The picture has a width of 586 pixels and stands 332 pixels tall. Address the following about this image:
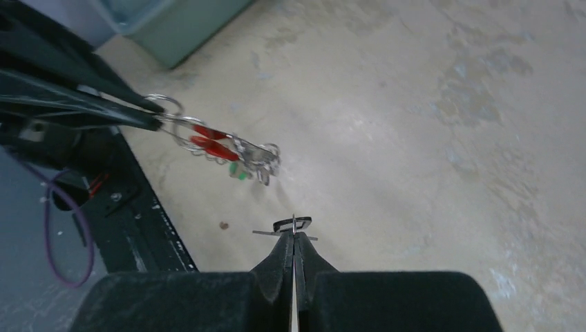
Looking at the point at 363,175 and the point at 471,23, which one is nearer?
the point at 363,175

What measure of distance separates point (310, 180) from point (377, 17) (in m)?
0.292

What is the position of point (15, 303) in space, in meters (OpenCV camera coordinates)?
(-0.422, 0.200, 0.444)

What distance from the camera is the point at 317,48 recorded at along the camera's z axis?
49.0 cm

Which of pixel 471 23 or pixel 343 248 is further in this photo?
pixel 471 23

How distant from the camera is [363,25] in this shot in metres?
0.485

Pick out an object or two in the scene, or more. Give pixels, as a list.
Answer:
- red-headed keys (208, 142)

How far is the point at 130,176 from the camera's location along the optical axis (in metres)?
0.475

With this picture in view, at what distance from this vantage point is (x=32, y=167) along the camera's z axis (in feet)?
1.711

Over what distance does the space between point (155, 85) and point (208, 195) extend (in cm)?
24.7

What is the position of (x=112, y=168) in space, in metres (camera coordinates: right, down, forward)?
(-0.303, -0.002, 0.485)

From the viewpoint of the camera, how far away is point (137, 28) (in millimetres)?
436

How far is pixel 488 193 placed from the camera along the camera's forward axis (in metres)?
0.362

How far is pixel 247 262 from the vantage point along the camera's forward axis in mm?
398

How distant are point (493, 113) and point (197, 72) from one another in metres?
0.468

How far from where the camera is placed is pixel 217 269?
1.324ft

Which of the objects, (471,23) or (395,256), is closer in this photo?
(395,256)

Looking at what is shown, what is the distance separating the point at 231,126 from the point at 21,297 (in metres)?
0.405
